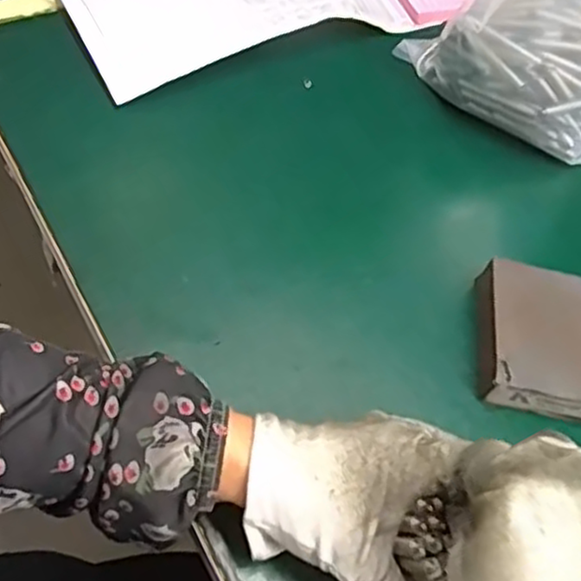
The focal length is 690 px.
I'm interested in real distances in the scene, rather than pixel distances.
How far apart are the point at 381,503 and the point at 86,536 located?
0.352 m

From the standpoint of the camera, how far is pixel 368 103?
52.1 centimetres

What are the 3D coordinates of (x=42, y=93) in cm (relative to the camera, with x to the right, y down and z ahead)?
(-18.7, -14.8, 48.3)

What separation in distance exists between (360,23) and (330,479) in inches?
14.74

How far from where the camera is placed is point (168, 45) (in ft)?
1.794

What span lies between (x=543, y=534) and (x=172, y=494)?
0.139 meters

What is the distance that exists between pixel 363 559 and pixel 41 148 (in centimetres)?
33.5

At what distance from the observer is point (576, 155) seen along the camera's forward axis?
0.500m

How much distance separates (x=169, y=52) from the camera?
1.787ft

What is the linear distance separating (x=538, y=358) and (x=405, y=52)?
0.905ft

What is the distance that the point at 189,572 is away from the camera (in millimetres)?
563

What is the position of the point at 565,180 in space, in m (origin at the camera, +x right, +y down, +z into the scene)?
(0.189, -0.082, 0.525)

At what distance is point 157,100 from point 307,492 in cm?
30.0

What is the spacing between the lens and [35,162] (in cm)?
46.1

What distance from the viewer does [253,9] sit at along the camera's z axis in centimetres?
52.5

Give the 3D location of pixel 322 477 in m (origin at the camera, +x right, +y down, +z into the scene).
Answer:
(0.010, 0.077, 0.306)

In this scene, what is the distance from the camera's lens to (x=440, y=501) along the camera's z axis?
31.3 centimetres

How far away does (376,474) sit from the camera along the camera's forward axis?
12.15 inches
